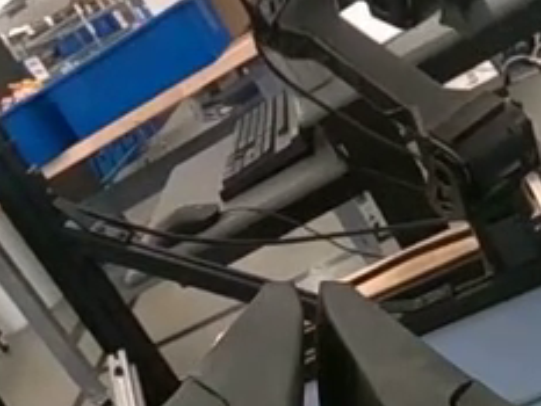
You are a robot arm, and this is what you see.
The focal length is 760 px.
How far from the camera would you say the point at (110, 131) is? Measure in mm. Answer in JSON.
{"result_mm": 2377}

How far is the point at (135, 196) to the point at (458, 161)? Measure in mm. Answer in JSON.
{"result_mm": 2774}

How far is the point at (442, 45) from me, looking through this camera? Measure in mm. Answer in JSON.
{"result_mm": 1010}

